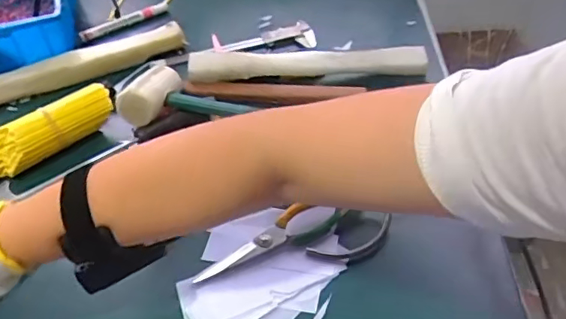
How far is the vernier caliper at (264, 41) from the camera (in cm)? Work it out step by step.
Endpoints: (212, 39), (315, 34)
True size: about 14.7 cm
Size in the image = sqrt((315 - 212)^2 + (39 - 34)^2) = 103 px
Focal length: about 540 px
Depth = focal length * true size / size in the image = 540 * 14.7 / 103 = 77.1 cm
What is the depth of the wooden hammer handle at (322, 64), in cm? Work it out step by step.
Endpoints: (186, 67), (428, 59)
True size: about 30.5 cm
Size in the image = sqrt((428 - 186)^2 + (67 - 59)^2) = 242 px
Depth = focal length * true size / size in the image = 540 * 30.5 / 242 = 68.1 cm
